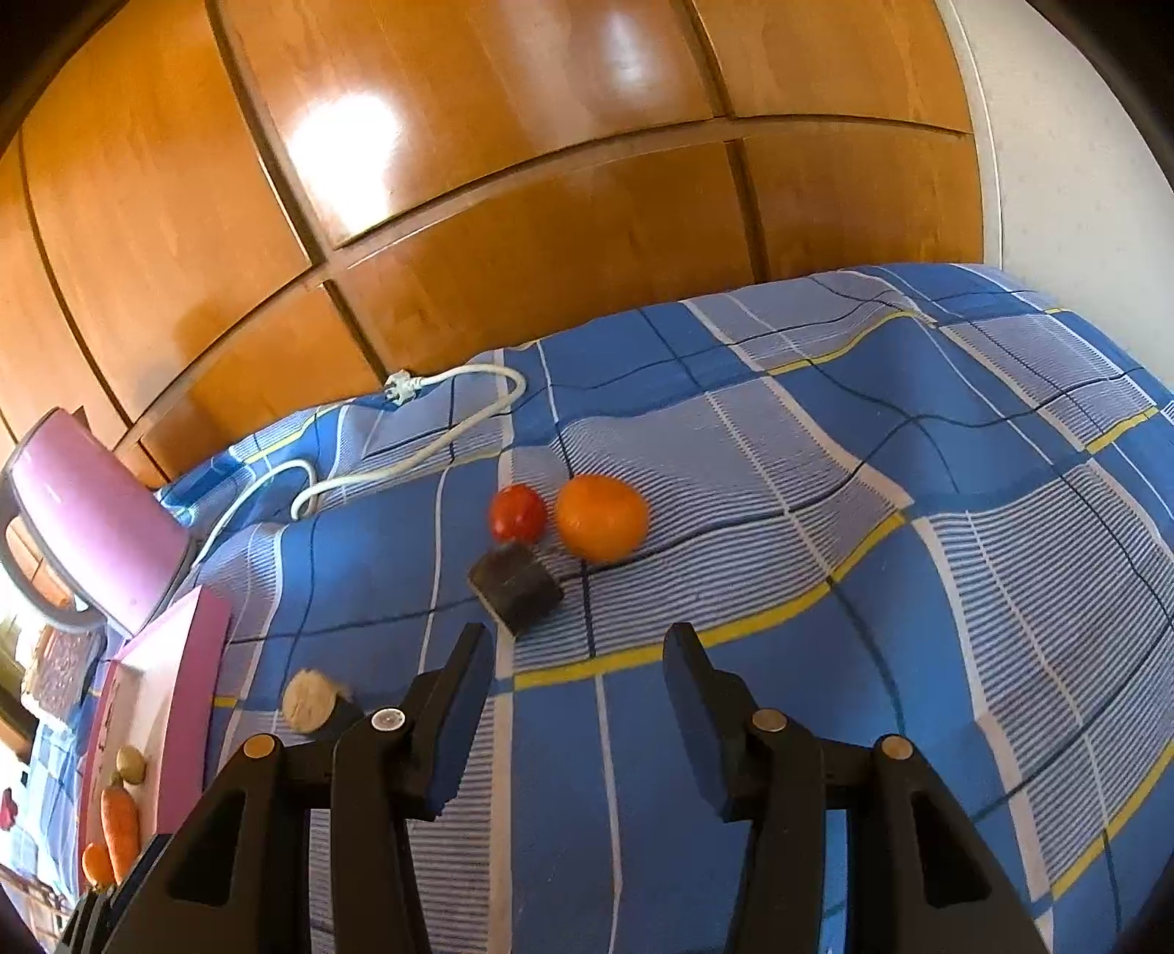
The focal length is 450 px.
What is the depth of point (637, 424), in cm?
25.7
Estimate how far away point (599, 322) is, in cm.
36.5
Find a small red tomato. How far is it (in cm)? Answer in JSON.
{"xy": [515, 508], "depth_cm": 20.9}
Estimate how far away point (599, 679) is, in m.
0.156
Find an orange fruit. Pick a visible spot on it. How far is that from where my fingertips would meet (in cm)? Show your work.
Where the fingertips would meet: at (581, 635), depth ≈ 12.9 cm
Orange fruit: at (601, 514), depth ≈ 18.1 cm
Ahead = object depth - fingertip depth = 18.1 - 12.9 = 5.2 cm
Right of the fingertips ≈ 0.8 cm
Down from the fingertips ≈ -3.5 cm
Distance = √(ahead² + right² + down²) = √(5.2² + 0.8² + (-3.5)²) = 6.3 cm
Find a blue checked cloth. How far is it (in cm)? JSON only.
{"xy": [907, 481], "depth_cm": 14.3}
